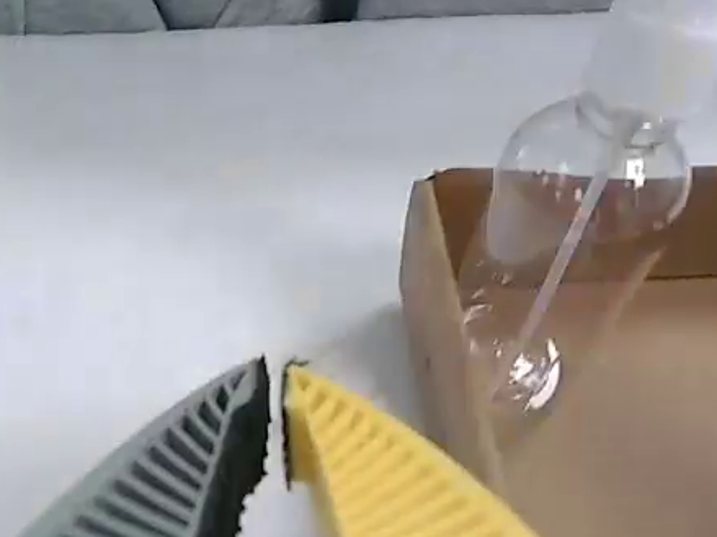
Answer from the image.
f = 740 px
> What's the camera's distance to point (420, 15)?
Approx. 41.9 centimeters.
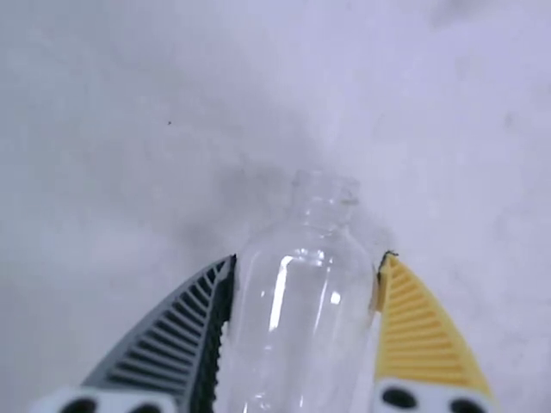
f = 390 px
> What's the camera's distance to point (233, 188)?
Approx. 13.0 centimeters.
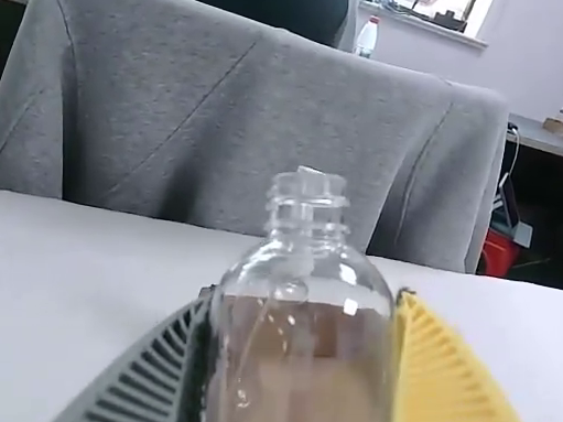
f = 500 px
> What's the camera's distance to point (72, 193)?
Approx. 52.5 centimeters.
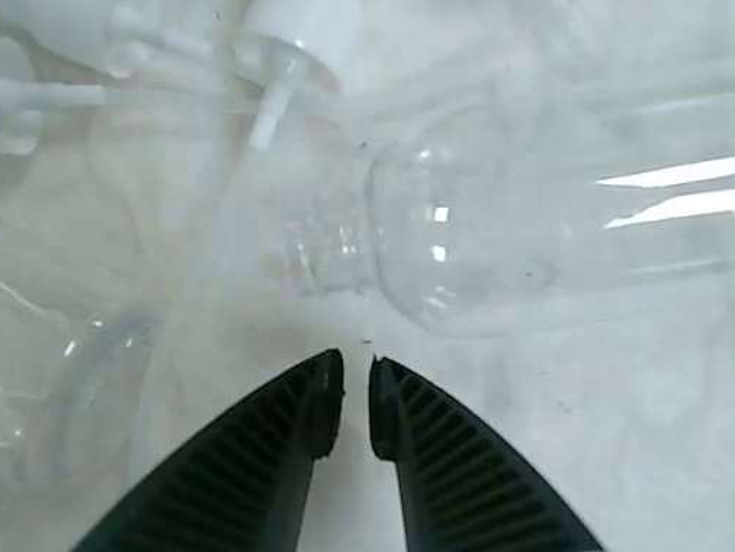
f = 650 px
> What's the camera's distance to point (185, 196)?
Approx. 15.2 centimeters.
